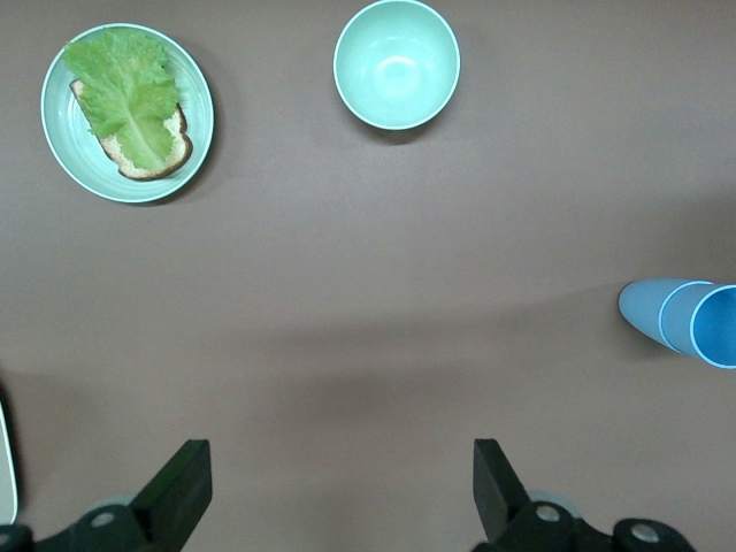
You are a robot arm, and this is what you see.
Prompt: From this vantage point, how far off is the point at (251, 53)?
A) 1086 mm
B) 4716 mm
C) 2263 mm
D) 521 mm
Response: D)

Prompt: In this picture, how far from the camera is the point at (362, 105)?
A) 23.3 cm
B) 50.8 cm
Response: B)

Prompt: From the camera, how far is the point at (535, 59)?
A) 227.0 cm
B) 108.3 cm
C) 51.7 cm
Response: C)

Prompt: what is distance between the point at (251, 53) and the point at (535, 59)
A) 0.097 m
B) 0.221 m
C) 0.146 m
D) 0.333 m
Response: D)

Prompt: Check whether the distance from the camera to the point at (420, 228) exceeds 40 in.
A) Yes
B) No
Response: B)

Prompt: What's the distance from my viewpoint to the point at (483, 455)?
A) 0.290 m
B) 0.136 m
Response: B)

